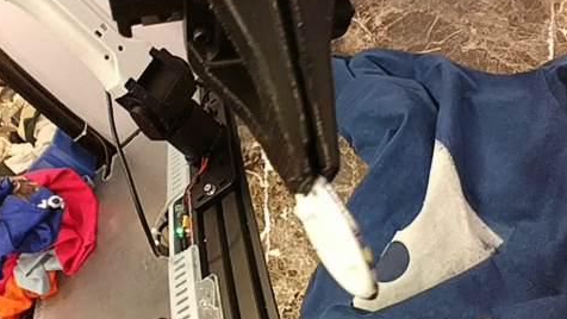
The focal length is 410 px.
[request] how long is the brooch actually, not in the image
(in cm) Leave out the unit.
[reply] 3.3
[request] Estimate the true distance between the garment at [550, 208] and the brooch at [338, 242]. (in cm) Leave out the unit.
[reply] 18.9
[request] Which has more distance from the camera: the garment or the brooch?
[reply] garment
